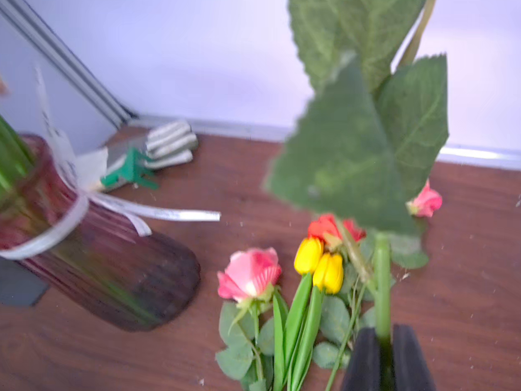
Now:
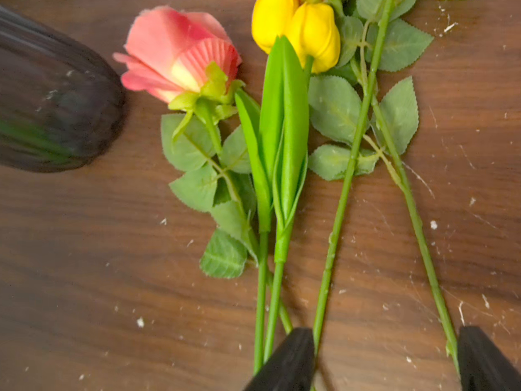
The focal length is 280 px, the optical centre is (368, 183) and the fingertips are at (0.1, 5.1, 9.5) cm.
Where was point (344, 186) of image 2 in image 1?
[331, 376]
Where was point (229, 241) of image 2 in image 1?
out of view
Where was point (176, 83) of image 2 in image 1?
[245, 292]
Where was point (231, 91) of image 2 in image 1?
[272, 293]
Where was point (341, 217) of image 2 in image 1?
out of view
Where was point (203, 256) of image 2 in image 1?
out of view
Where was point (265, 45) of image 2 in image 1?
[300, 273]
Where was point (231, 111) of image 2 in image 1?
[268, 306]
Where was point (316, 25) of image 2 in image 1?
[332, 271]
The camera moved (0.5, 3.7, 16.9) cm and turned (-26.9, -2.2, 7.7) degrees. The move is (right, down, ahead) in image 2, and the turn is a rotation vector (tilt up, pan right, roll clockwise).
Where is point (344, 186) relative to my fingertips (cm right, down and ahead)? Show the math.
Match in image 1: (331, 376)
Lens distortion: small, but non-square pixels can throw off triangulation
Depth by eye: about 18.8 cm
Right of the camera = (x - centre x) * depth / focal length = (344 - 368) * 18.8 / 280 = -1.6 cm
Down from the camera = (y - centre y) * depth / focal length = (186 - 183) * 18.8 / 280 = 0.2 cm
Offset = (right, down, depth) - fingertips = (-1.6, 0.2, 18.8) - (0.1, 5.1, 9.5) = (-1.7, -4.9, 9.3) cm
Is that point where the fingertips would close? no
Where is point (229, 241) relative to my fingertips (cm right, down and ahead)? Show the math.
Match in image 1: out of view, so can't triangulate
Depth by eye: about 18.7 cm
Right of the camera: about -9.4 cm
Down from the camera: about 3.6 cm
Offset = (right, down, depth) - fingertips = (-9.4, 3.6, 18.7) - (0.1, 5.1, 9.5) = (-9.5, -1.5, 9.2) cm
Is that point where the fingertips would close? no
